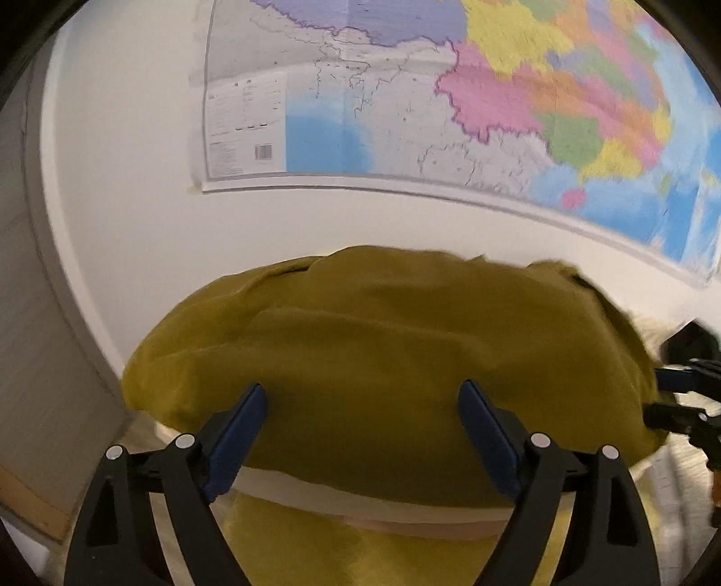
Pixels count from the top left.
- Estimate the camera's range to the point at column 327, row 480. Report lengths in cm. Roughly is fine. Number only.
= 12
- I'd like the distance from the camera to the point at column 458, row 148. Report lengths in cm. Roughly is fine. Number only.
= 25
- distance from camera to the point at column 505, row 133? Report lengths in cm. Roughly is fine. Number only.
= 22
- Assess if the point at column 197, row 203 is at a larger distance from the camera than the point at column 381, row 111. Reply YES or NO.
= YES
- How far is the point at column 197, row 203 away from the point at column 458, row 148? Report lengths in cm. Roughly is fine. Number only.
= 38
- How far away does the point at column 559, row 119 sit from the point where this was shot? Report lengths in cm. Roughly is fine. Number only.
= 19
- Estimate the real-world distance between the point at column 559, row 119 and the point at column 347, row 106. Report lengths in cm. Roughly is fine. Number only.
= 24
